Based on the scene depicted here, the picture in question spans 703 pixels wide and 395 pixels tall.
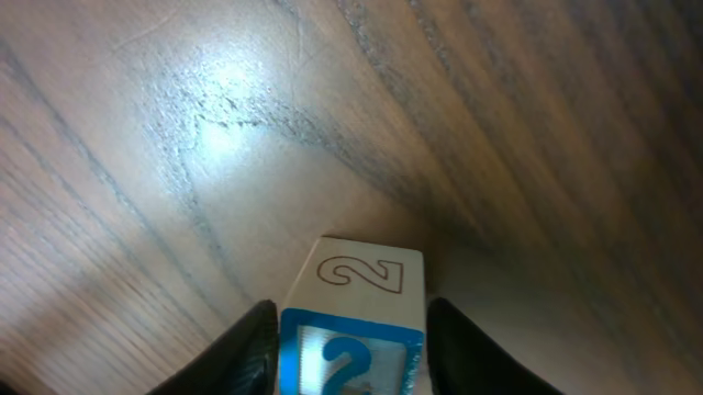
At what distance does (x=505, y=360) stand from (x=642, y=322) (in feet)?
0.196

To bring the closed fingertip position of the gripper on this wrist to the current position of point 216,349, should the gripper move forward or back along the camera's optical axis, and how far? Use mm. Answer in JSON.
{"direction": "back", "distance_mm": 28}

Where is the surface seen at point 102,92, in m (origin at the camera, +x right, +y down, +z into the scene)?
(-0.066, -0.028, 0.095)

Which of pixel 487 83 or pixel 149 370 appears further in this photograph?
pixel 149 370

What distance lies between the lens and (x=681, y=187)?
0.080 meters

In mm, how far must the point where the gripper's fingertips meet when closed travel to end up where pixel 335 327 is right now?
25

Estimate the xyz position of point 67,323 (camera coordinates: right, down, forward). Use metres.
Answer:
(-0.106, 0.048, 0.133)

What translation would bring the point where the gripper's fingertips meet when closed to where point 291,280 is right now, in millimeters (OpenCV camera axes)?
(-17, -9, 13)

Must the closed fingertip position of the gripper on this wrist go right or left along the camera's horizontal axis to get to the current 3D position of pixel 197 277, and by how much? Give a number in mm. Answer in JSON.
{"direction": "left", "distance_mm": 48}

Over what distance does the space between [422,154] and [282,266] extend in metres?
0.052

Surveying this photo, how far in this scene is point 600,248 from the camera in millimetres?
88

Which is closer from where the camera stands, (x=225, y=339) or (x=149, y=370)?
(x=225, y=339)

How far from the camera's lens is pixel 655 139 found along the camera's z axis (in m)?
0.077

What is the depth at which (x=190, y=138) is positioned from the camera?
0.315ft

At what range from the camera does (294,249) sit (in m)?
0.103

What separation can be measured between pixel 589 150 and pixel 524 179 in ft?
0.048

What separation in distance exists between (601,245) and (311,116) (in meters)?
0.079

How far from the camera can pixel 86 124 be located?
100mm

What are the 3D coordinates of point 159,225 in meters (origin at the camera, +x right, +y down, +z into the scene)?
(-0.058, 0.009, 0.109)

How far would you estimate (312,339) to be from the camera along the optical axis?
0.240 feet

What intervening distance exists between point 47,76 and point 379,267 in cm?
10.3

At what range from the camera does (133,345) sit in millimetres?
132

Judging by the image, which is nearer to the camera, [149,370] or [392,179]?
[392,179]

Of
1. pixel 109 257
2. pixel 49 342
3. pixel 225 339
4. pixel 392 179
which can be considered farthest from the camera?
pixel 49 342

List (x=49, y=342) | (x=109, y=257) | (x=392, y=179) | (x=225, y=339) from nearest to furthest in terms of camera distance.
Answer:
(x=225, y=339)
(x=392, y=179)
(x=109, y=257)
(x=49, y=342)

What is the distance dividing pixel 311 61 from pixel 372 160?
0.028 metres

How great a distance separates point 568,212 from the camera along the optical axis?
0.282 ft
